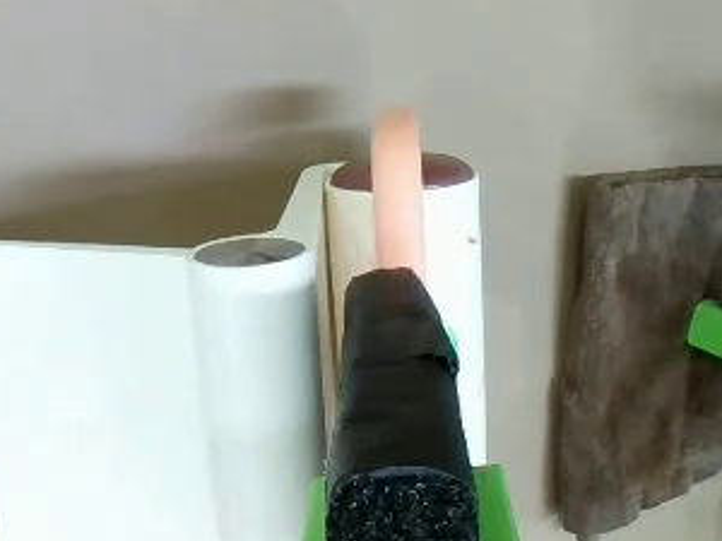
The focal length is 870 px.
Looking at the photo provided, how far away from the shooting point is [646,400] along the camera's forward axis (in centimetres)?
37.6

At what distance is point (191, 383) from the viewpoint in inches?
7.51

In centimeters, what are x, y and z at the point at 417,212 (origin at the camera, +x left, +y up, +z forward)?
(-1.3, 1.4, 20.6)

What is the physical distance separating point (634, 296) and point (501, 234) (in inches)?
2.91

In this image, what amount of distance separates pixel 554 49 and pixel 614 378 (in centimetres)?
14.2

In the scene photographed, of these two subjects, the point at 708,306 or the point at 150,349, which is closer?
the point at 150,349

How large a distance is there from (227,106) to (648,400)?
23.8 centimetres

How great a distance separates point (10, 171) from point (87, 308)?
0.171ft

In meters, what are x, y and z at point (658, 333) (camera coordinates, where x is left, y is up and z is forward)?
(-0.133, -0.027, 0.371)

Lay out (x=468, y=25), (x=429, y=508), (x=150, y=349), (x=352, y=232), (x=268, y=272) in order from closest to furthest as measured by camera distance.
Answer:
(x=429, y=508)
(x=268, y=272)
(x=150, y=349)
(x=352, y=232)
(x=468, y=25)

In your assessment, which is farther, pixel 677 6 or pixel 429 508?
pixel 677 6

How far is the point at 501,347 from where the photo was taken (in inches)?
13.31

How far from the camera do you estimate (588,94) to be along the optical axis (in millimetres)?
336

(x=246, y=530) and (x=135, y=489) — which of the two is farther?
(x=135, y=489)

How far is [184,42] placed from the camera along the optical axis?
0.240 meters

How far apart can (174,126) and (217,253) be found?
8.7cm

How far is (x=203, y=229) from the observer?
10.09 inches

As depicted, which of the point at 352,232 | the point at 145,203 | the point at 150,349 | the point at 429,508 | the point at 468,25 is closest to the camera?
the point at 429,508

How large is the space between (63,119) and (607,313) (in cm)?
22.8

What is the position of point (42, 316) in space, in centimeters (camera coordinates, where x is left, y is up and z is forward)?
(7.8, -1.1, 20.3)

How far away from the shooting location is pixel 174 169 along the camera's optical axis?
247 millimetres

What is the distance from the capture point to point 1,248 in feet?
0.667

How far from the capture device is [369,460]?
0.356 ft
